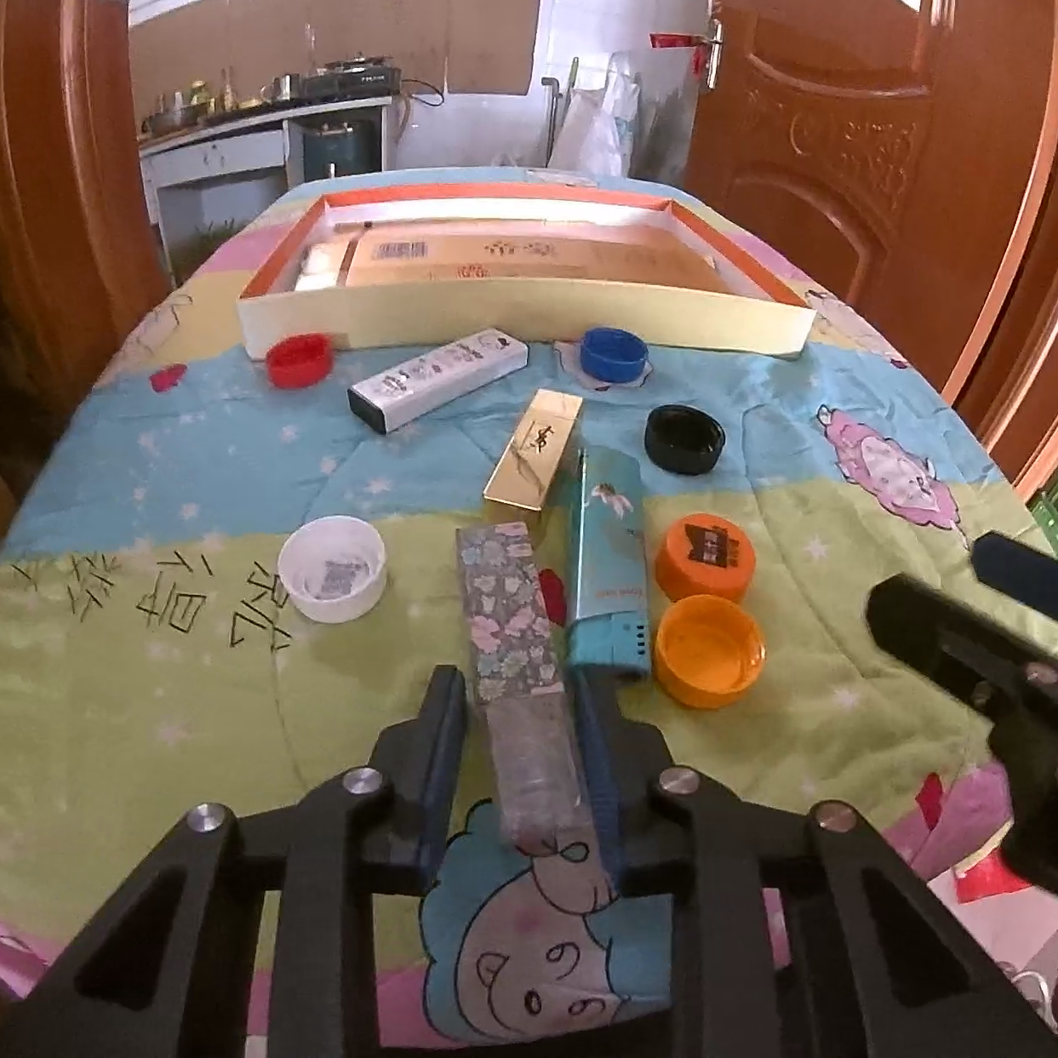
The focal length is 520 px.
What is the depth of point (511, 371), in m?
0.213
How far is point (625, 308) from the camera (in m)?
0.227
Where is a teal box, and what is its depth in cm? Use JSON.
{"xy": [607, 565], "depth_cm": 14.2}
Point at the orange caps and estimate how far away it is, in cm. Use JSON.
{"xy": [709, 650], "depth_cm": 13.0}
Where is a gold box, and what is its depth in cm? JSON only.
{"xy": [534, 459], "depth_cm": 16.0}
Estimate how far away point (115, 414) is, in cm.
18.5
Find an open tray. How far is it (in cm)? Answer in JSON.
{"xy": [529, 314], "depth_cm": 22.4}
